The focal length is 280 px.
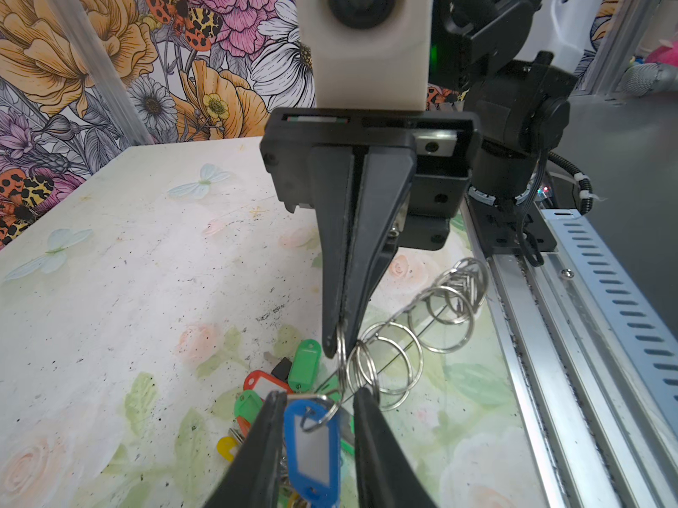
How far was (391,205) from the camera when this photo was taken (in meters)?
0.114

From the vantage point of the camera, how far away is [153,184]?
51.4 cm

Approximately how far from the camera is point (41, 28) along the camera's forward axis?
0.497 meters

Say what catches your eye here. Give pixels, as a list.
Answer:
- keyring (414, 338)
- blue key (313, 457)

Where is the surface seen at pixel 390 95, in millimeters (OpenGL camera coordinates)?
(23, 67, -129)

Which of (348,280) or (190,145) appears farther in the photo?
(190,145)

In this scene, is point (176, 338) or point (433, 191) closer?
point (433, 191)

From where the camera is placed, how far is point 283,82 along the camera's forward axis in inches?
23.82

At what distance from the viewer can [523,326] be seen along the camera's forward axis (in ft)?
0.880

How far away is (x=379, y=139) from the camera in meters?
0.124

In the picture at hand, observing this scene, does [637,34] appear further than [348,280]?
Yes

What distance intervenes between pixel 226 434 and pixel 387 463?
0.681 ft

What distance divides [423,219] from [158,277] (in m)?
0.338

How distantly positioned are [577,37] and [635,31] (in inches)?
15.92

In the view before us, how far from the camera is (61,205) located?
500 millimetres

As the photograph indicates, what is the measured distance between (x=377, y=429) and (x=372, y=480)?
1.1 cm

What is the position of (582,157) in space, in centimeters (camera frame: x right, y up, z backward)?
(34.2, 12.8, -42.4)

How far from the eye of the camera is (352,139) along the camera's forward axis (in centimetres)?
12.5
